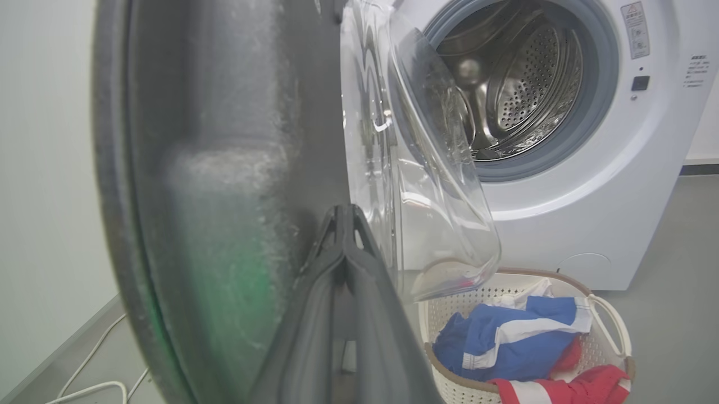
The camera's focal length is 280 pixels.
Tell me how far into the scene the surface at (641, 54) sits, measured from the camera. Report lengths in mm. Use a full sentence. From where the picture was taken, the surface at (641, 54) is about 392 mm away.
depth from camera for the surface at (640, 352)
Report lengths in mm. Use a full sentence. The surface at (640, 352) sits 498 mm from the camera.
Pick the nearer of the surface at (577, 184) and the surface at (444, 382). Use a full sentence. When the surface at (577, 184) and the surface at (444, 382) are compared by distance to the camera, the closer is the surface at (444, 382).
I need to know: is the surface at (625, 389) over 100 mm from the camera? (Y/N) Y
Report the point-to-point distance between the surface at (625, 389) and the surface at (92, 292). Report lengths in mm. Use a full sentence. As the crow flies, the surface at (625, 389) to the surface at (92, 292) is 1134 mm.
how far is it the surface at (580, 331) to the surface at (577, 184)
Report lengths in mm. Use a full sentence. The 3D distance between the surface at (580, 331) and the surface at (577, 184) comes to 264 mm.
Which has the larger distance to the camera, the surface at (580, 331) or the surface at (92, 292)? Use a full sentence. Of the surface at (580, 331) and the surface at (92, 292), the more distant from the viewpoint is the surface at (92, 292).
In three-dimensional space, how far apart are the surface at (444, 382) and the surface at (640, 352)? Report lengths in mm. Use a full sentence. The surface at (444, 382) and the surface at (640, 352) are 438 mm apart.
